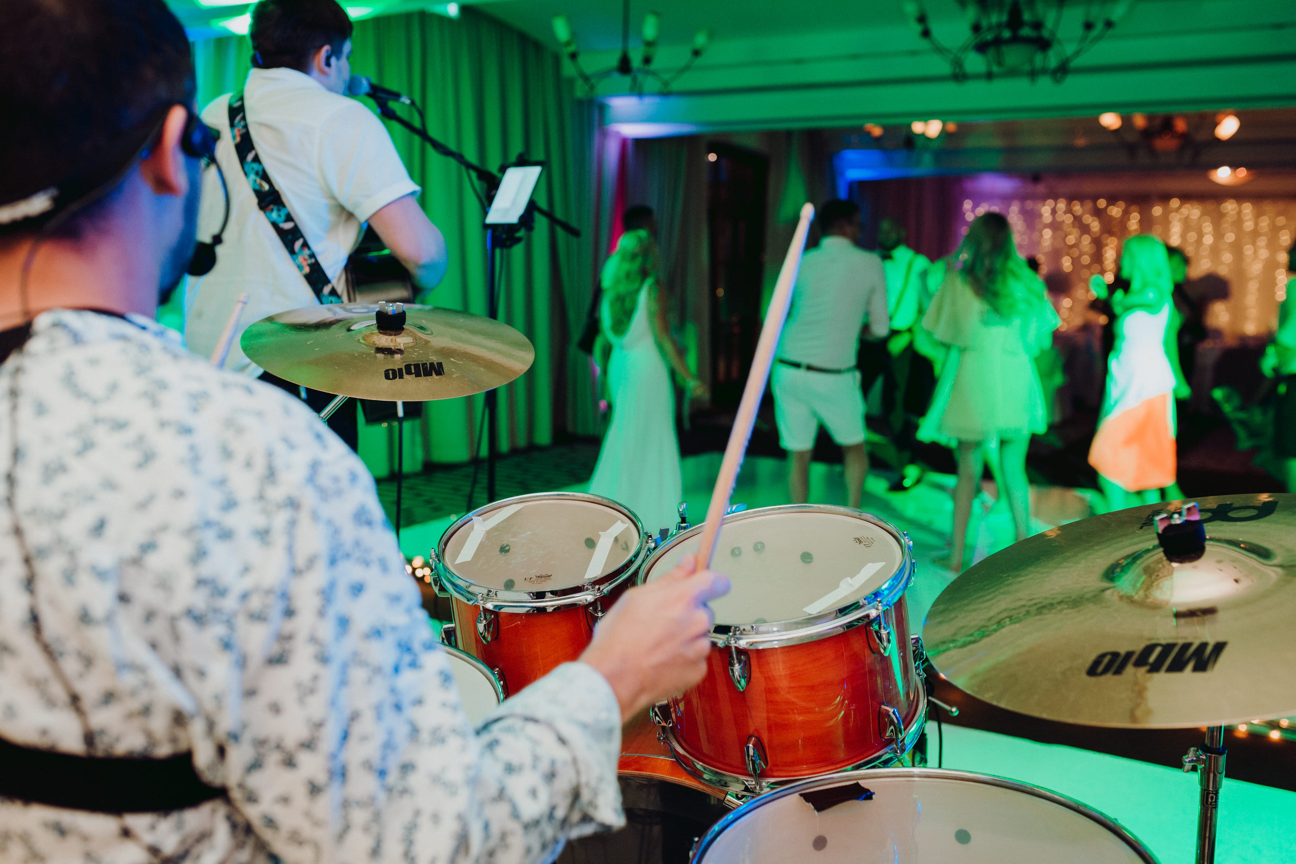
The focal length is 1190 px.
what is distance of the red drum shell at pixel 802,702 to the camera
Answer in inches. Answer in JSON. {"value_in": 56.3}
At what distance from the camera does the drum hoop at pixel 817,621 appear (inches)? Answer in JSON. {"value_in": 55.5}
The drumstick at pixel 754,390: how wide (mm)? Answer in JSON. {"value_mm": 15}
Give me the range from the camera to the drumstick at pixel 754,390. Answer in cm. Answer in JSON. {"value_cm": 93.8}
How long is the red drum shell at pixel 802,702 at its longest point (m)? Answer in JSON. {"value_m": 0.303}
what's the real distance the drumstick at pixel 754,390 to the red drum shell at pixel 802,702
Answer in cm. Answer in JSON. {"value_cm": 61.7}
